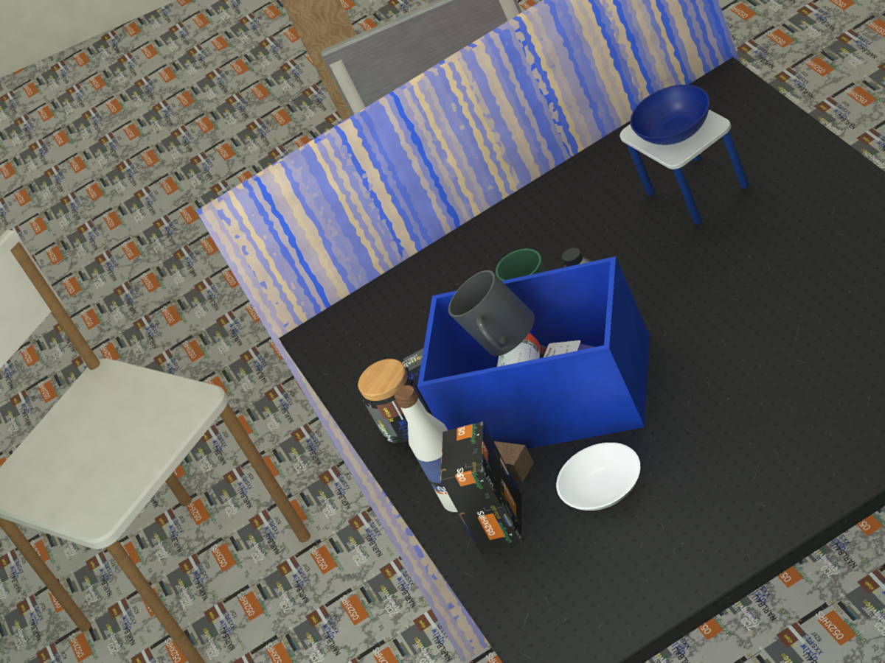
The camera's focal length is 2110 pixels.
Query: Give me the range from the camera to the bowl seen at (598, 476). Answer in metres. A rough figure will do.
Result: 3.1 meters
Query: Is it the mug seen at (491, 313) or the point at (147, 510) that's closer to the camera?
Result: The mug seen at (491, 313)
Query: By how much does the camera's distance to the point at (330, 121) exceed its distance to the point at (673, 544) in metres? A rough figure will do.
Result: 2.9 meters
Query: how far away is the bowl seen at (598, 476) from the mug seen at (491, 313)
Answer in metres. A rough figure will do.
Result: 0.3 meters
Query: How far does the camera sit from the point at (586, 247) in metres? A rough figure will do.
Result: 3.5 meters
